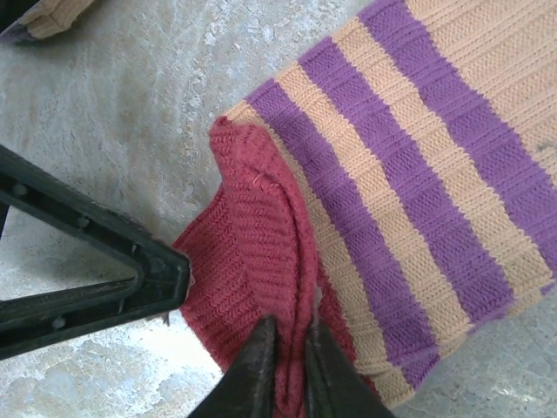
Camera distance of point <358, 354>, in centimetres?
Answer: Roughly 9.3 cm.
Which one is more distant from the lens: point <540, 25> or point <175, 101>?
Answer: Point <175, 101>.
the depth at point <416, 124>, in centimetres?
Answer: Roughly 9.4 cm.
